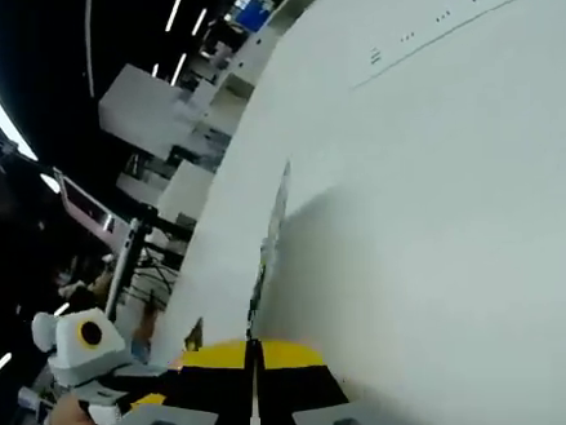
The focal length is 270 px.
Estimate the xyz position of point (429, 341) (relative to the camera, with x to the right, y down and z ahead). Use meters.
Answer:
(0.071, 0.059, 0.105)

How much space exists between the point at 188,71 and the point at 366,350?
5744 millimetres

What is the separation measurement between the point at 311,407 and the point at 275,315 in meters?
0.16

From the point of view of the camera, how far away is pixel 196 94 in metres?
3.27

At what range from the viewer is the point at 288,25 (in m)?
2.03

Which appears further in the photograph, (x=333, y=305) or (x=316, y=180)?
(x=316, y=180)

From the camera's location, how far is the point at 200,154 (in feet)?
13.84

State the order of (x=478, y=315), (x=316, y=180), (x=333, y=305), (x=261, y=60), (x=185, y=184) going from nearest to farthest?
(x=478, y=315)
(x=333, y=305)
(x=316, y=180)
(x=185, y=184)
(x=261, y=60)

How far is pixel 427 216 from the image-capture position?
0.14 meters

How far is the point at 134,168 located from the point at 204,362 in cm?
508.7

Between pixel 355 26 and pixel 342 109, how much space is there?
0.19 meters

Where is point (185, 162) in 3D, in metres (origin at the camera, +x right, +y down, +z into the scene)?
(-0.755, -0.396, 2.002)

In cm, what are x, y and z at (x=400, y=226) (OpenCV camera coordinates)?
(7.0, 0.8, 15.2)

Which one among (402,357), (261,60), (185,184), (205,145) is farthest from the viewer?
(205,145)

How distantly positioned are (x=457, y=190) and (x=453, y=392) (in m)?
0.10

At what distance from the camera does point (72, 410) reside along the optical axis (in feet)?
0.50

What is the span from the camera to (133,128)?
3.80m

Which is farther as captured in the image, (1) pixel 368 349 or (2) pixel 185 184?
(2) pixel 185 184

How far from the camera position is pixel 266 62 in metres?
2.32

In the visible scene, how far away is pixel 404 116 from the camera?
184 mm

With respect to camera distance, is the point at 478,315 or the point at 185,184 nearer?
the point at 478,315

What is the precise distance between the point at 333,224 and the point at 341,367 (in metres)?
0.11

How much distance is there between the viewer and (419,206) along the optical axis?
0.476ft
